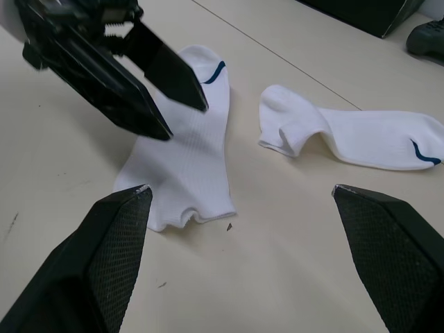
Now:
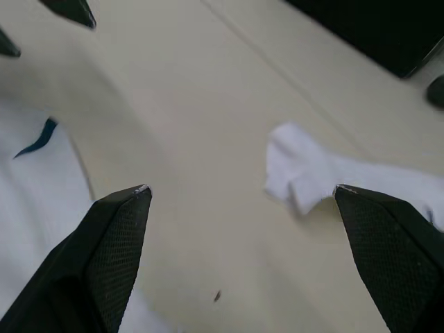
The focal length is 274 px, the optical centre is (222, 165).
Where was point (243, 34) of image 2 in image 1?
[226, 16]
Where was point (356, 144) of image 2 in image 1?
[340, 96]
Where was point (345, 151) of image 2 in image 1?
[331, 103]
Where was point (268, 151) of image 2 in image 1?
[260, 110]
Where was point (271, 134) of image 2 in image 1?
[262, 95]
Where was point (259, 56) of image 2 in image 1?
[242, 34]
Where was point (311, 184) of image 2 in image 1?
[299, 127]
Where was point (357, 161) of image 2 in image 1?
[342, 109]
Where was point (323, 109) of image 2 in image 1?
[307, 71]
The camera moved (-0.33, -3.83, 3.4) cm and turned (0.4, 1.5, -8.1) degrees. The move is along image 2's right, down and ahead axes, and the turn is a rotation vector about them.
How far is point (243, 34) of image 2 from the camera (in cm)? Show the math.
Same point in image 1: (226, 16)
Lens distortion: small
With the camera's turn undone = (226, 16) rotated by (-0.4, -1.5, 8.1) degrees = (240, 20)
Disparity in y = 20 - 34 = -14 px
Pixels from centre = 20 - 165 = -145 px
Depth = (focal length · move down - pixels from centre · move ahead) / disparity = (274 · (-3.83) - (-145) · 3.4) / (-14) = (-1049.42 - (-493)) / (-14) = -556.42 / (-14) = 39.7 cm
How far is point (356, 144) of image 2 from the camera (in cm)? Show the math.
Same point in image 1: (340, 96)
Lens distortion: small
With the camera's turn undone = (340, 96) rotated by (-0.4, -1.5, 8.1) degrees = (340, 115)
Disparity in y = 115 - 144 = -29 px
Pixels from centre = 115 - 165 = -50 px
Depth = (focal length · move down - pixels from centre · move ahead) / disparity = (274 · (-3.83) - (-50) · 3.4) / (-29) = (-1049.42 - (-170)) / (-29) = -879.42 / (-29) = 30.3 cm
